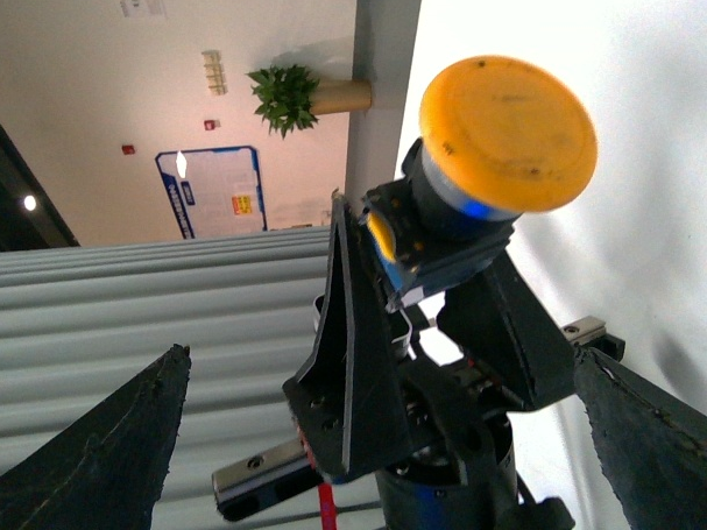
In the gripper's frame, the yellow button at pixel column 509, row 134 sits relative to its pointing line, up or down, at 45 mm up.
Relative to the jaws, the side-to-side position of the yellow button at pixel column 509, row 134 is 26 mm right.
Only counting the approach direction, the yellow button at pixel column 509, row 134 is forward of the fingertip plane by 14 mm.
